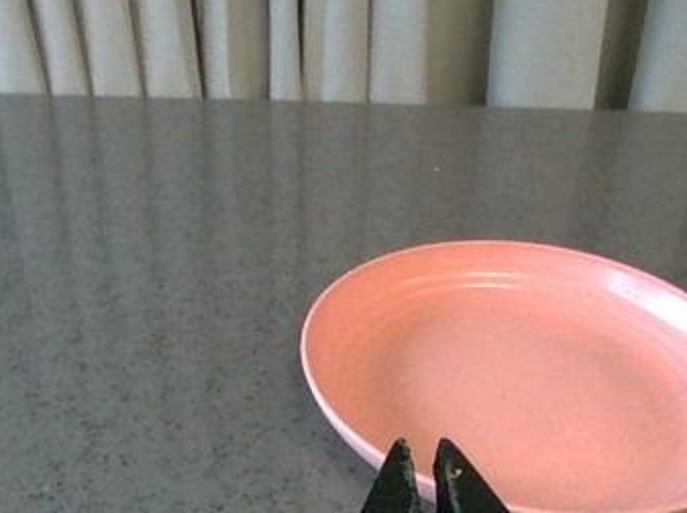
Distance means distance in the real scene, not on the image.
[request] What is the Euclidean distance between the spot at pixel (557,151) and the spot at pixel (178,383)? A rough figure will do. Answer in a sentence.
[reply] They're about 388 mm apart.
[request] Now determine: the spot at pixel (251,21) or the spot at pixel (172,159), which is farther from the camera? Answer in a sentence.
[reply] The spot at pixel (251,21), it's more distant.
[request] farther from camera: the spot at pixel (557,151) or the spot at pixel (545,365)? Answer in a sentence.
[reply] The farther one is the spot at pixel (557,151).
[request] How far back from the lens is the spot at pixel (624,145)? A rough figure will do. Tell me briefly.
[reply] Somewhere near 651 mm.
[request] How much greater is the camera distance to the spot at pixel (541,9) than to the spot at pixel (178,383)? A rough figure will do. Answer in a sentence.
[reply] It's 320 mm farther away.
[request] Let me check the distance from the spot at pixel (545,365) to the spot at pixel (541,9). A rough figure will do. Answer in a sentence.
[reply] They're about 405 mm apart.
